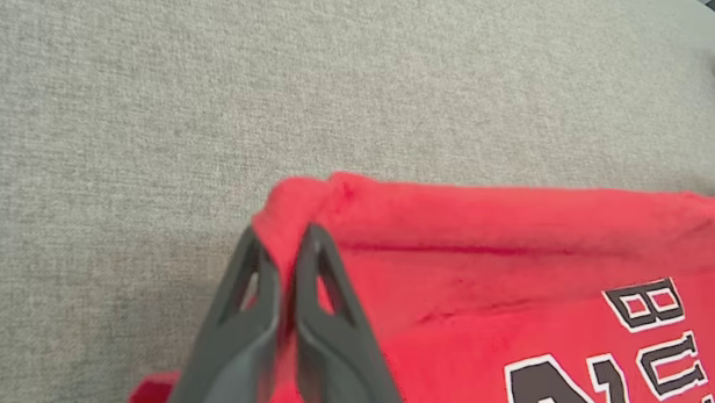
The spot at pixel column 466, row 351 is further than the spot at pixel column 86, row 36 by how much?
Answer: 0.051 m
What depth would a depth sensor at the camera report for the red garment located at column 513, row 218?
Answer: 0.193 m
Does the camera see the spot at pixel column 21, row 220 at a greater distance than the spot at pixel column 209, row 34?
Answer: no
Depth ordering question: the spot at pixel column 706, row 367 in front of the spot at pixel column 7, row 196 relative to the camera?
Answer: no
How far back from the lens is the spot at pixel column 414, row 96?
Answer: 0.244 m
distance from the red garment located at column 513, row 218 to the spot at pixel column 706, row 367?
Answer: 0.189 m
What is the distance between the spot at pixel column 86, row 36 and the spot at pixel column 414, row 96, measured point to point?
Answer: 0.134 m
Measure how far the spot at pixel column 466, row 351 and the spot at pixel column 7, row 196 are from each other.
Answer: 0.160 m
